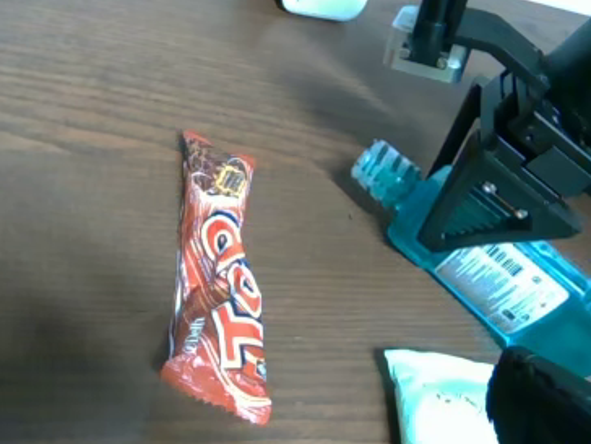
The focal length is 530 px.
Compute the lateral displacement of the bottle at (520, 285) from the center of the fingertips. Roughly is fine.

17 centimeters right.

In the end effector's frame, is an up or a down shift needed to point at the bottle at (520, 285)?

Down.

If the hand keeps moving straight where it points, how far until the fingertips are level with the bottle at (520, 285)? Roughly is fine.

Around 18 centimeters.

